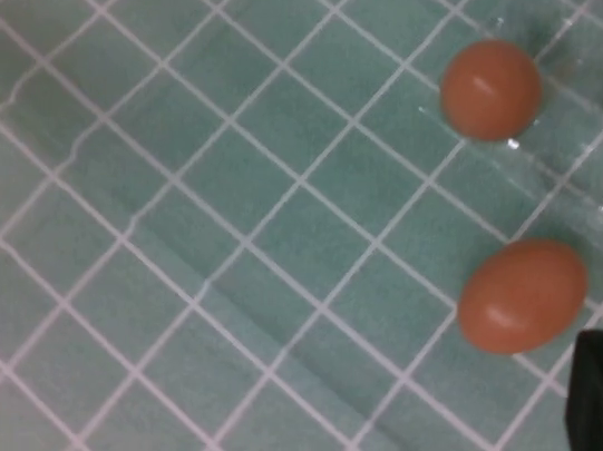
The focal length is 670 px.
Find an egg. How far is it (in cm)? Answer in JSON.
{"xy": [521, 300], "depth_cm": 27.0}
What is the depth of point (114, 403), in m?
0.311
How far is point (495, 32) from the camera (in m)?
0.349
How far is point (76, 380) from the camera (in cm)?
31.5
